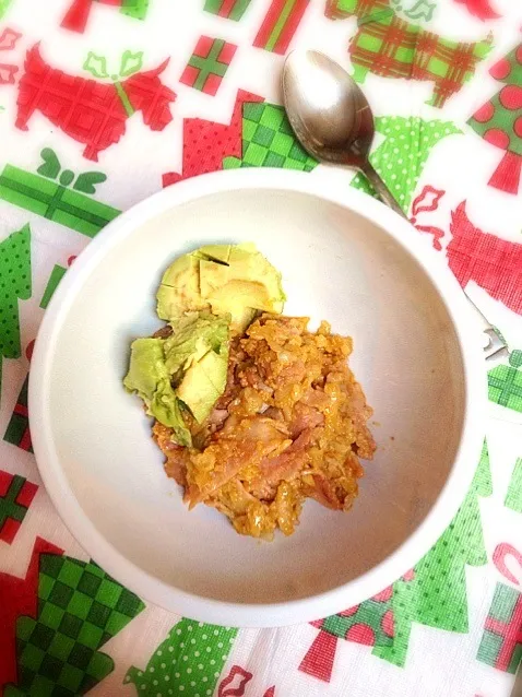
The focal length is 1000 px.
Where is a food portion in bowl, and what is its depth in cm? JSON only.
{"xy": [248, 393], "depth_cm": 37.3}
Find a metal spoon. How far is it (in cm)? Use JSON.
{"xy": [342, 131], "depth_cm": 40.9}
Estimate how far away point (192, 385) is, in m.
0.362
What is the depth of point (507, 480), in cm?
39.5
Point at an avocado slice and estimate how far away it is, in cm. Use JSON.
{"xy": [222, 284], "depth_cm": 37.2}
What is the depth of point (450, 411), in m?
0.364
